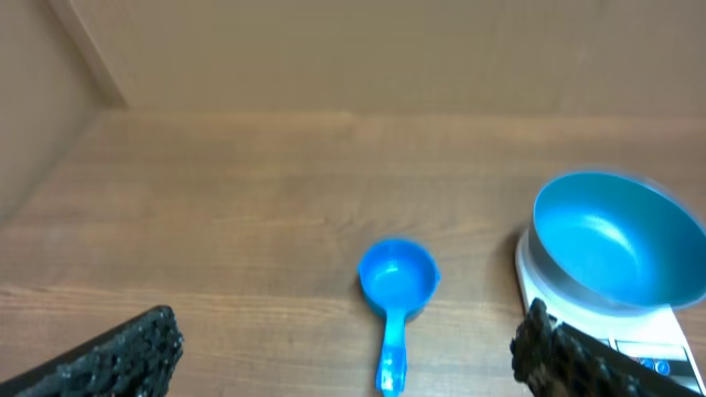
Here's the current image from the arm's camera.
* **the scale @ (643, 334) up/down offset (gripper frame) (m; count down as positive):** 0.22
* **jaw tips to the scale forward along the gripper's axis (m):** 0.20
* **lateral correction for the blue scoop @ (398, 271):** right
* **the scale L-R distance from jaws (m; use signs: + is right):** 0.31
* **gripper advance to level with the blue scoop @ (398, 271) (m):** 0.29
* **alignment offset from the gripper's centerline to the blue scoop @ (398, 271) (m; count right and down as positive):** [0.06, 0.21]
